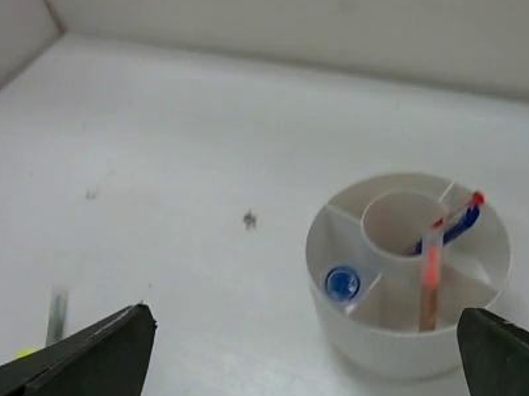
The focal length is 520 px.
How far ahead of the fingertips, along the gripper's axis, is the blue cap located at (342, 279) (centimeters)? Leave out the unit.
12.4
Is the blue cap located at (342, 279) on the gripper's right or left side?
right
